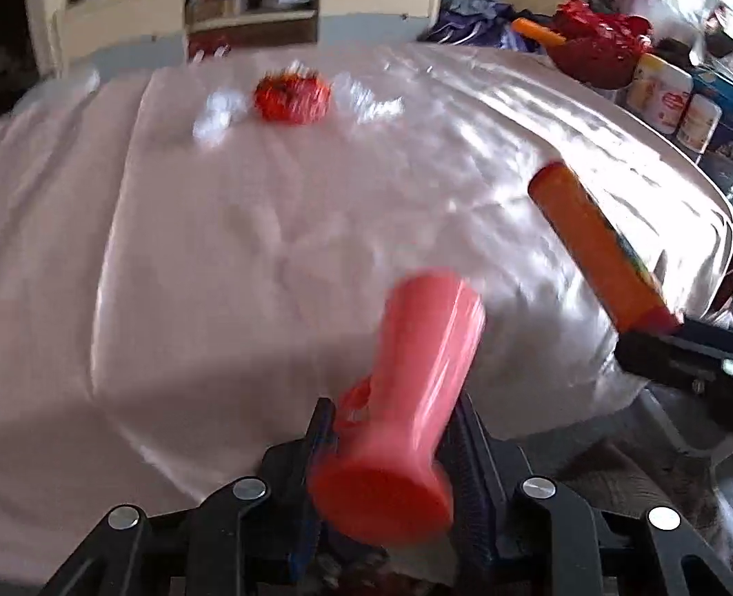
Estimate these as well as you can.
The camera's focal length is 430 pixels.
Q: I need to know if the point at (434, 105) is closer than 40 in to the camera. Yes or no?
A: Yes.
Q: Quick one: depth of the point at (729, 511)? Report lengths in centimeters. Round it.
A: The depth is 45 cm.
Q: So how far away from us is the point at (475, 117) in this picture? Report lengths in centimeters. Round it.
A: Approximately 40 cm.
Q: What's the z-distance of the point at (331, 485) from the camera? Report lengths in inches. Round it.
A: I'd estimate 3 in.
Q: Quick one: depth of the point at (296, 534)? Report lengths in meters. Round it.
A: I'd say 0.07 m.
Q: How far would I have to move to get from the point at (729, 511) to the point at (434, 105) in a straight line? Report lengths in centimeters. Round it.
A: ~78 cm
